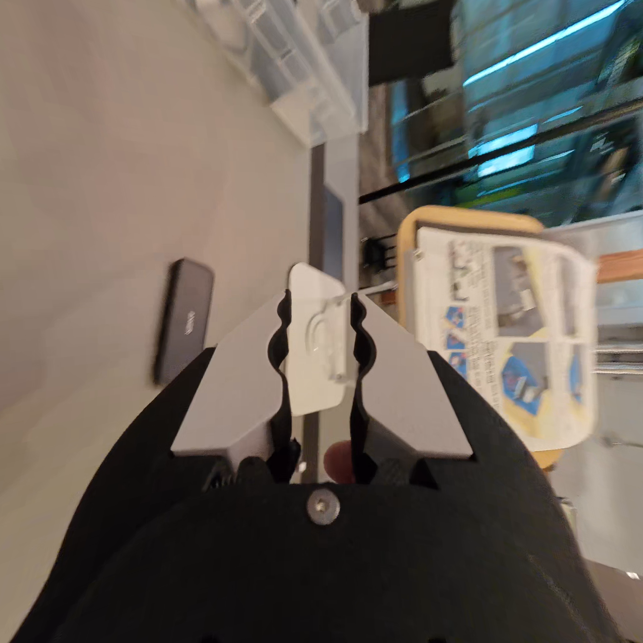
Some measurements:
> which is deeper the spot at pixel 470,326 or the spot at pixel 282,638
spot at pixel 470,326
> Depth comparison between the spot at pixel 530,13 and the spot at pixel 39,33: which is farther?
spot at pixel 530,13
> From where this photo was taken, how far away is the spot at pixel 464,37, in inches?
159.4
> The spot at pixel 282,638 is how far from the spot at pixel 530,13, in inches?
258.1
